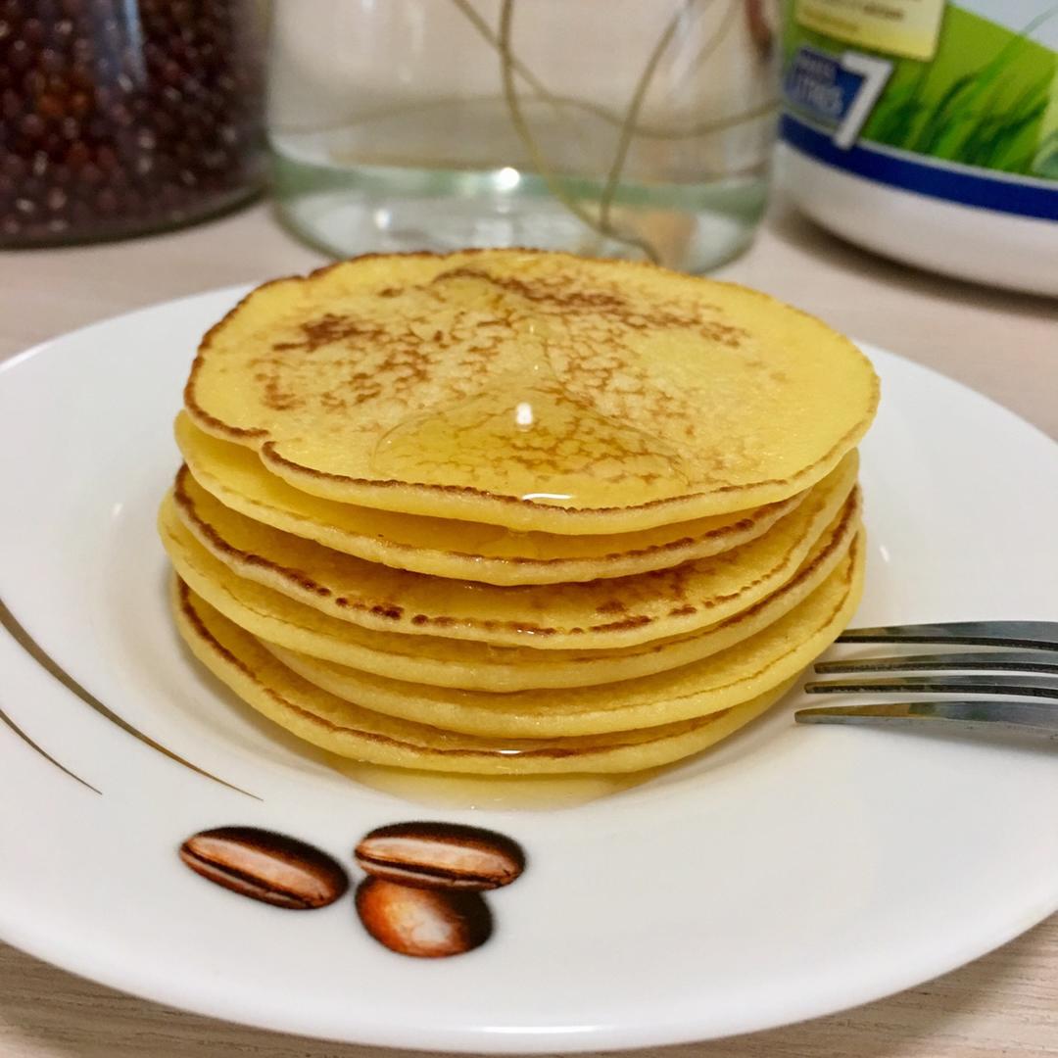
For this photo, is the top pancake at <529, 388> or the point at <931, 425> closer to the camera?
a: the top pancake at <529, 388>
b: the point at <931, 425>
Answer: a
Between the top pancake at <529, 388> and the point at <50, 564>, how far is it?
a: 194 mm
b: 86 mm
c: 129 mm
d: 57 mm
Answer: b
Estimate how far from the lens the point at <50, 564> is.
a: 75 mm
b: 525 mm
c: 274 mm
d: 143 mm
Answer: c
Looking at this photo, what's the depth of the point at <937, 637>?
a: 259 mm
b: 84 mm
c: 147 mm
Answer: a
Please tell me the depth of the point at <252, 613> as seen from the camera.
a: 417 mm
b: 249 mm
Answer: b
